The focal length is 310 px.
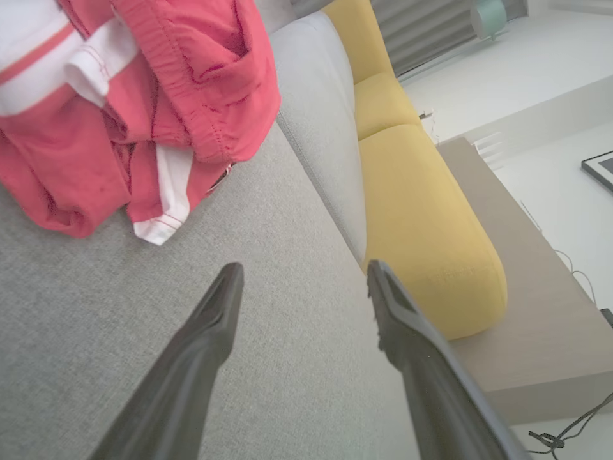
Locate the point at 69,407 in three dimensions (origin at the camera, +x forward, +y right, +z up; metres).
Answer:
(0.135, -0.106, -0.079)

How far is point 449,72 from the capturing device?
2.37m

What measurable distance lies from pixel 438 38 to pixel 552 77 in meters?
1.69

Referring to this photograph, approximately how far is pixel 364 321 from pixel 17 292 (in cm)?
39.8

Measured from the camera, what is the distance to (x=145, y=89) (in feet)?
0.52

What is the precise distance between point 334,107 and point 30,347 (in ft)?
3.01

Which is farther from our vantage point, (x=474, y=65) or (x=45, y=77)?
(x=474, y=65)

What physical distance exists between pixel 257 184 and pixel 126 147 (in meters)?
0.15

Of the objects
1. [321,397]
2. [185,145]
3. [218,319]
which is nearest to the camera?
[218,319]

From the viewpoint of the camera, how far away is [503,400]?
0.83 m

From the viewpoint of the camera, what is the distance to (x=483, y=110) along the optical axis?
1.77 meters

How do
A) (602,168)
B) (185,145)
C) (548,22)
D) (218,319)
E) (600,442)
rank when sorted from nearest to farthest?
1. (218,319)
2. (185,145)
3. (600,442)
4. (602,168)
5. (548,22)

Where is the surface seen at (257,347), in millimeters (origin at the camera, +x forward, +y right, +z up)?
(237, -37, -88)

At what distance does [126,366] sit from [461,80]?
2.61 metres

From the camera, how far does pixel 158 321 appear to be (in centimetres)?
17.4

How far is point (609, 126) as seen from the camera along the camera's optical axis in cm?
153.3

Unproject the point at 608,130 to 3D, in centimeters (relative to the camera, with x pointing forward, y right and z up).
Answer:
(152.0, 151.8, 49.9)

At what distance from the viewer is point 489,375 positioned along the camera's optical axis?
2.698 ft

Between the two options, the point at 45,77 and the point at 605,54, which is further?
the point at 605,54

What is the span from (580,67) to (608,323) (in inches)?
61.32

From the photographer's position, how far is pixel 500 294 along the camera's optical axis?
822 millimetres

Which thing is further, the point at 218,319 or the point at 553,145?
the point at 553,145

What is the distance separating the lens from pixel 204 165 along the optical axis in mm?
198
